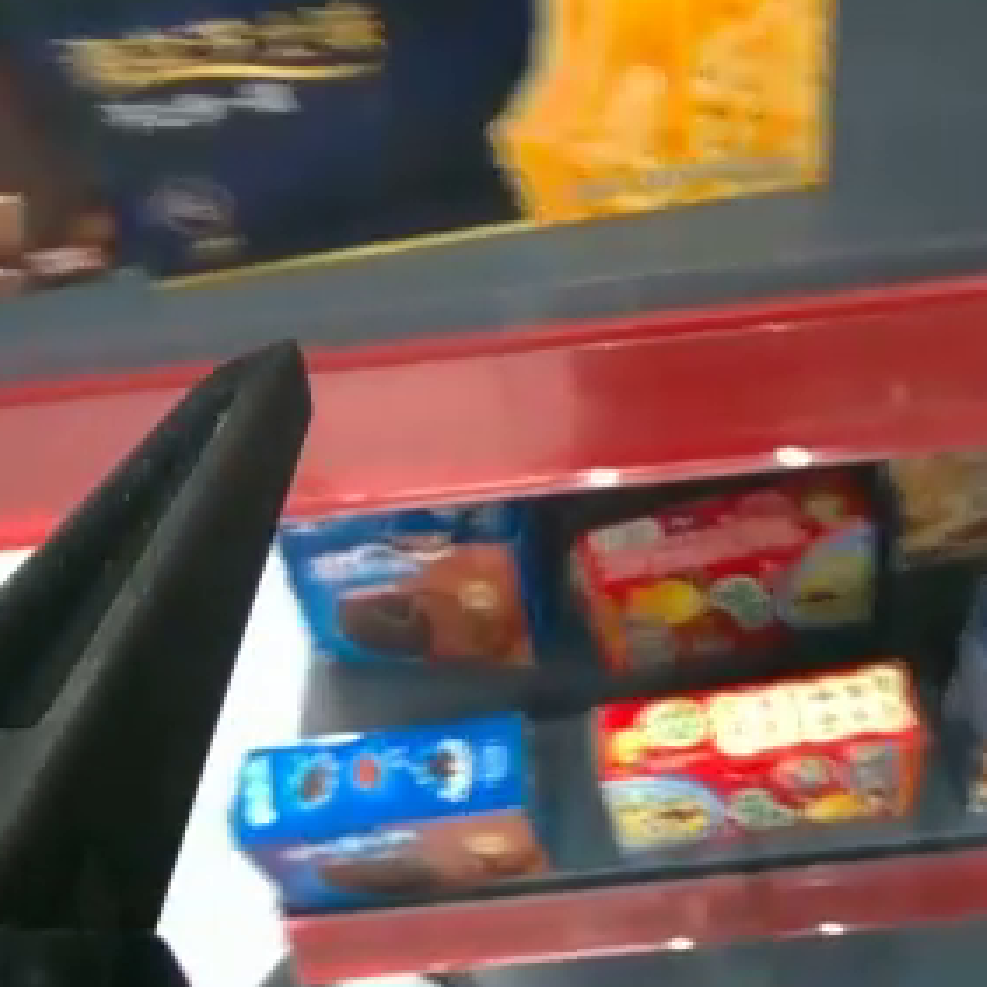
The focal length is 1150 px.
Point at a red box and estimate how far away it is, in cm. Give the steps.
Position in the image: (768, 757)
Edges: (604, 782), (926, 733)
Span in the image = √((926 − 604)² + (782 − 733)²) = 326 px
True span ≈ 15.0 cm
Depth = focal length × true span / span in the image = 1150 × 15.0 / 326 = 52.9 cm
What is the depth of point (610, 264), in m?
0.260
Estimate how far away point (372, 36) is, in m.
0.228
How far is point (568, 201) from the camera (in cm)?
26.6
